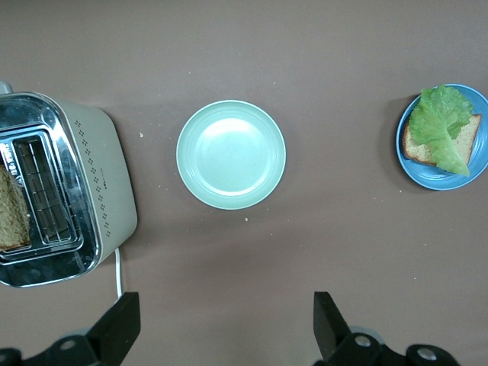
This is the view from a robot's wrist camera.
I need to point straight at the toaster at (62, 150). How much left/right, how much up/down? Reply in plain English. You'd go 0.222m to the left and 0.089m up.
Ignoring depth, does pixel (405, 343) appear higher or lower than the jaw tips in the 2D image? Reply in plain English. Pixel (405, 343) is lower in the 2D image.
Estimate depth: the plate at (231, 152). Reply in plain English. Close to 0.554m.
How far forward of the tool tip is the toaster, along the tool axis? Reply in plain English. 0.213m forward.
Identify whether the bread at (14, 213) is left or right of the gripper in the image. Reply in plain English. Going by the photo, left.
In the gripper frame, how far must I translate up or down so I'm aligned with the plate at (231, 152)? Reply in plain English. Approximately 0.092m up.
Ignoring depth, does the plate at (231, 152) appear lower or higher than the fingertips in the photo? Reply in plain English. In the photo, the plate at (231, 152) appears higher than the fingertips.
